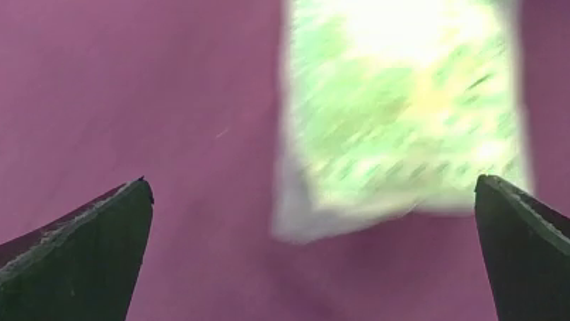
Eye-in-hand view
<question>how far do I still have to push forward to be even with the cloth located at <75, 48>
Use m. Answer in JSON.</question>
<answer>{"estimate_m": 0.072}</answer>
<question>sideways offset the cloth located at <75, 48> vs gripper
Use m. Answer in JSON. Use signs: + is right.</question>
<answer>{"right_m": -0.094}</answer>
